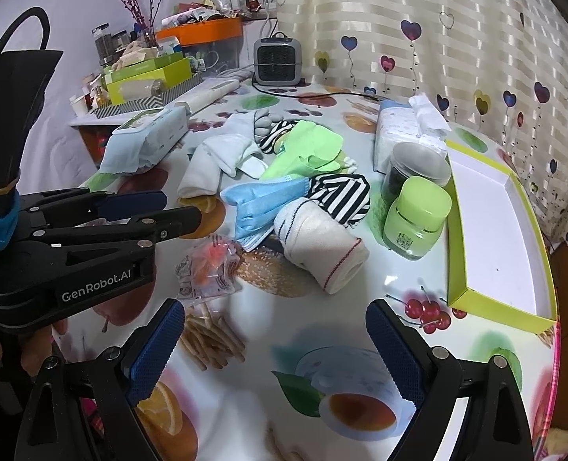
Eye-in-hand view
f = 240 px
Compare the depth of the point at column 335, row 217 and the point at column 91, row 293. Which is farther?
Farther: the point at column 335, row 217
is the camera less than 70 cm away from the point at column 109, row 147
yes
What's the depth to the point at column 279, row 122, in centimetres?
Depth: 31.9 cm.
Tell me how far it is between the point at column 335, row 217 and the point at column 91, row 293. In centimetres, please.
About 18.9 cm, straight-line.
